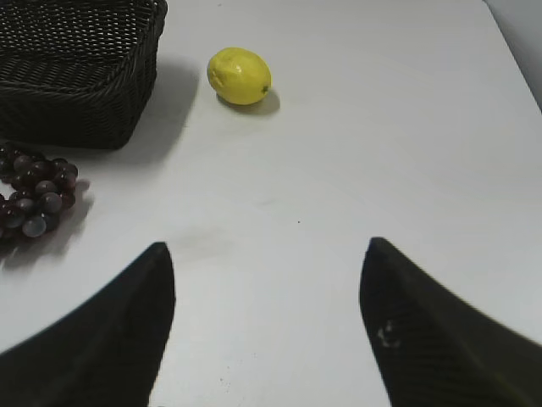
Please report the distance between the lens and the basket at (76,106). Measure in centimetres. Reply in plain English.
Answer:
In camera coordinates, the basket at (76,106) has a depth of 40.6 centimetres.
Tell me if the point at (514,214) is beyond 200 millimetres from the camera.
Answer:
Yep
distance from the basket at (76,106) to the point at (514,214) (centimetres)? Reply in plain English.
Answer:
A string stretched from the basket at (76,106) to the point at (514,214) would measure 42.8 centimetres.
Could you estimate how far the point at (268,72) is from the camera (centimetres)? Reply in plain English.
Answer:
The point at (268,72) is at a depth of 48.8 centimetres.
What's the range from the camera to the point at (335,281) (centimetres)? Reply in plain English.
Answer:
The depth of the point at (335,281) is 36.8 centimetres.
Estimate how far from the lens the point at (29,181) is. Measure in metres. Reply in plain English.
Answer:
The camera is separated from the point at (29,181) by 0.410 metres.
